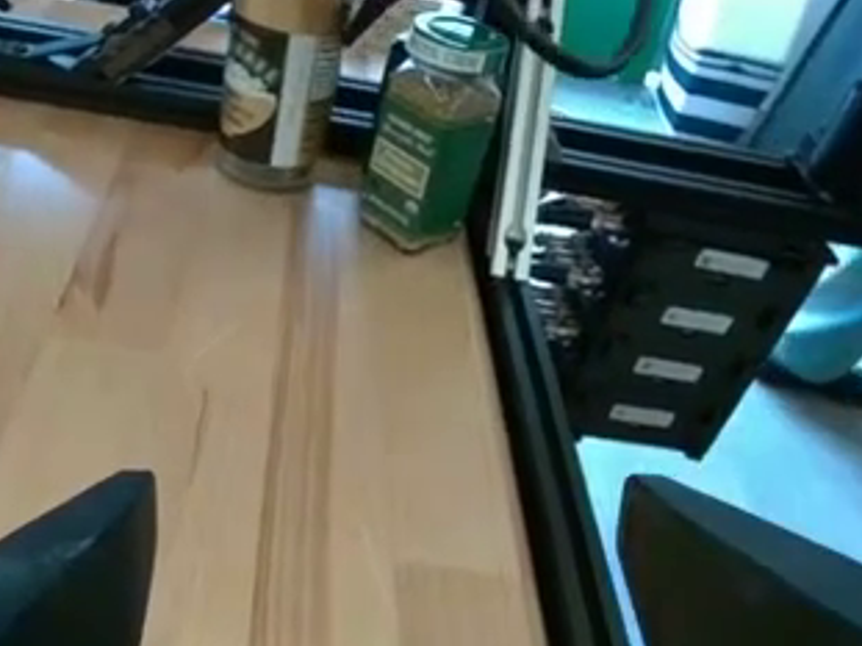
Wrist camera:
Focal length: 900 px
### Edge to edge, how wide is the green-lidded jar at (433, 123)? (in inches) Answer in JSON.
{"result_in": 2.2}

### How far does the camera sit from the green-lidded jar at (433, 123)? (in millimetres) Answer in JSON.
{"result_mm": 418}

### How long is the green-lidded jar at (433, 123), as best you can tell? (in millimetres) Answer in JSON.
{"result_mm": 111}

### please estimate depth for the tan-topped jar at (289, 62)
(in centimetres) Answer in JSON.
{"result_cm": 43.3}

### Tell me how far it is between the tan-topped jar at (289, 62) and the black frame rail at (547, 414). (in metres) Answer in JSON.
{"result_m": 0.207}

